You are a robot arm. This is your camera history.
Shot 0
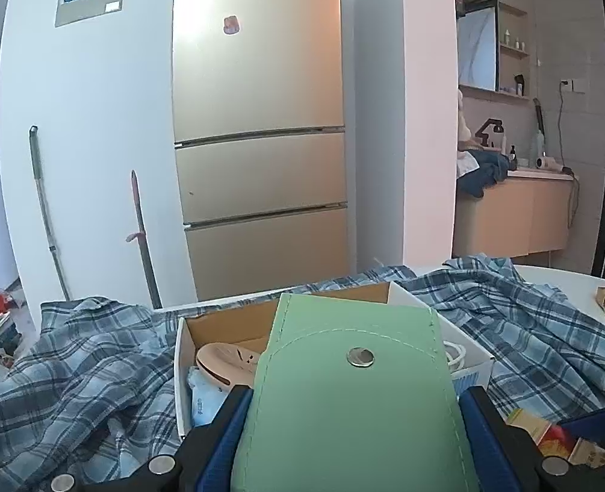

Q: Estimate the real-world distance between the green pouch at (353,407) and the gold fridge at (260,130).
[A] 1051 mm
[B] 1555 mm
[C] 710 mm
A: A
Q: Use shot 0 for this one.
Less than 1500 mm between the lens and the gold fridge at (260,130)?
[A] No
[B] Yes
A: B
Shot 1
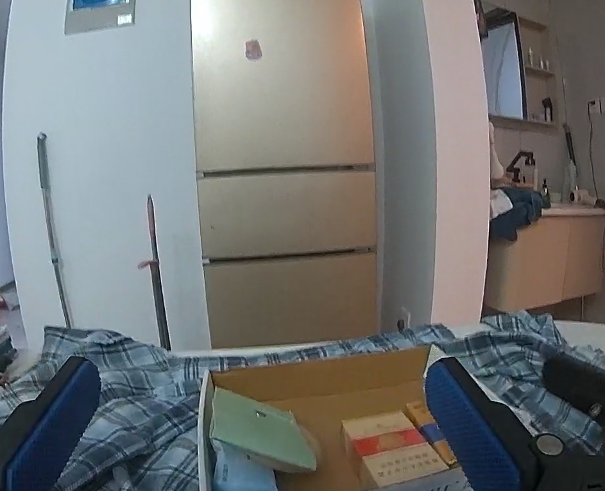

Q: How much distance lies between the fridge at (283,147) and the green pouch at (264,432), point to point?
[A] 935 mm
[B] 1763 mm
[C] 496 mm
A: A
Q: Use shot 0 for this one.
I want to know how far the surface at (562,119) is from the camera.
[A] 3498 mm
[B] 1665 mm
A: B
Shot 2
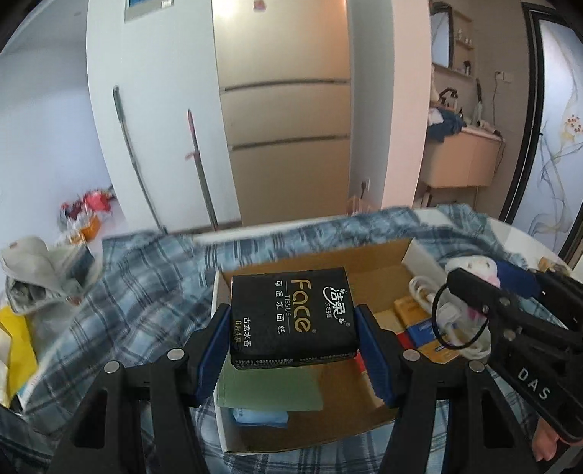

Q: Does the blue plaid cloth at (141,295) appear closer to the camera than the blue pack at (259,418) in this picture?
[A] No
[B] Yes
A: A
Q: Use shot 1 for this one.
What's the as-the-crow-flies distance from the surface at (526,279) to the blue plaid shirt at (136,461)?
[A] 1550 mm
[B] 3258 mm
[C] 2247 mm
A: A
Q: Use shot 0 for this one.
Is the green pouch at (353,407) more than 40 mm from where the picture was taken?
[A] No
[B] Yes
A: B
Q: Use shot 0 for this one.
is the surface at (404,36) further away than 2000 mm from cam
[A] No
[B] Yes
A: A
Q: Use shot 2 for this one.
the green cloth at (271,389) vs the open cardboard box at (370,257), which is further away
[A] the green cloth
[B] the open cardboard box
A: B
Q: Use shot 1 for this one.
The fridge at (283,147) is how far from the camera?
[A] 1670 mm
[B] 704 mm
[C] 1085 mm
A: C
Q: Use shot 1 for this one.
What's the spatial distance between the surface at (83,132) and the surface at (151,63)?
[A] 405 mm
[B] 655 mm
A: A
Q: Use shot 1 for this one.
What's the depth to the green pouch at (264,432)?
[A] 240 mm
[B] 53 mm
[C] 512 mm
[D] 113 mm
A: A
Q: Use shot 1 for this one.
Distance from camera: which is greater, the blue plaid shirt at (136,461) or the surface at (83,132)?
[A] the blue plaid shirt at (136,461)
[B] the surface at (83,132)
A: B
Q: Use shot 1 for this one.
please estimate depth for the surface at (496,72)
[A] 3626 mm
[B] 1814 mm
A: B
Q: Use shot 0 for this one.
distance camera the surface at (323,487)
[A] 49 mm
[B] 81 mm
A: B
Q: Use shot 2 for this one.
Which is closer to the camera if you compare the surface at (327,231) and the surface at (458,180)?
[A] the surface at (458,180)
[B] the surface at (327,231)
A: B
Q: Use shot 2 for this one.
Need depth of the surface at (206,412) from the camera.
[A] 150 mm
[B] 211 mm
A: A
